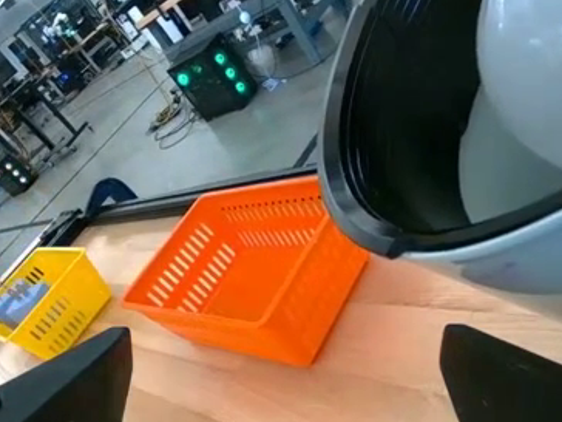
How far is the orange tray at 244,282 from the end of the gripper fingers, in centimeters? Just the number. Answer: 26.9
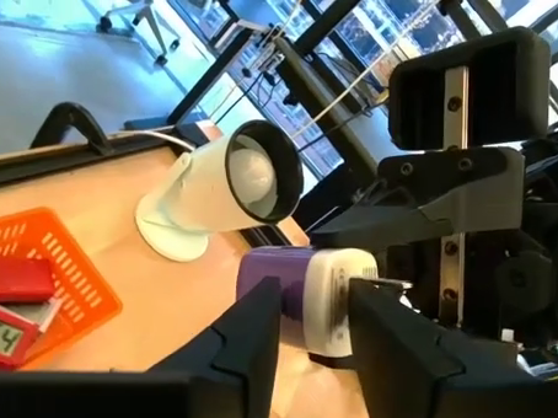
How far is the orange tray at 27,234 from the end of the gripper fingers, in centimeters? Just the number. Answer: 32.0
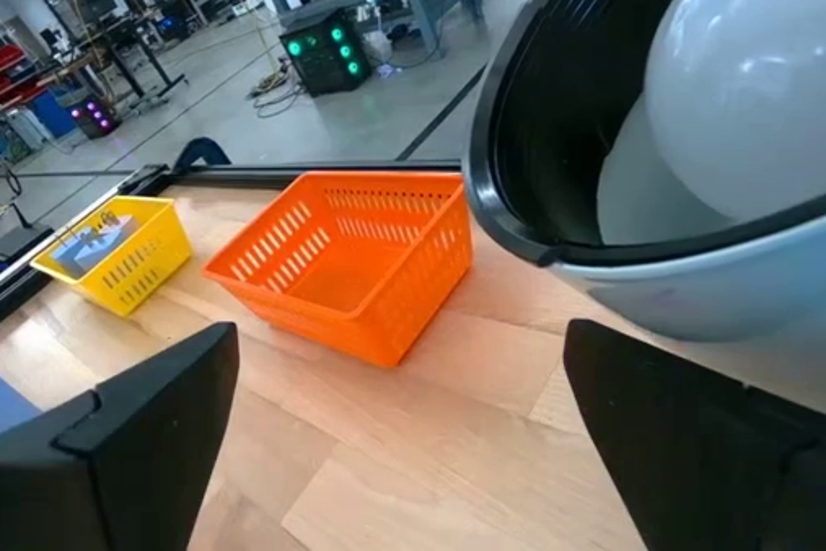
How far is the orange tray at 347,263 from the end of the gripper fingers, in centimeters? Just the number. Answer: 26.8
